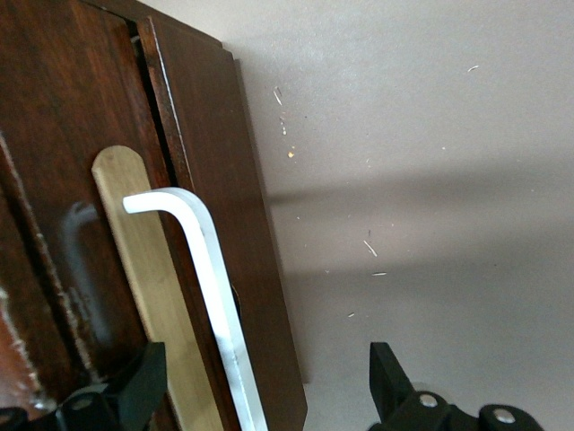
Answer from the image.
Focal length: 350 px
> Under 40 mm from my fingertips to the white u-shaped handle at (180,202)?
No.
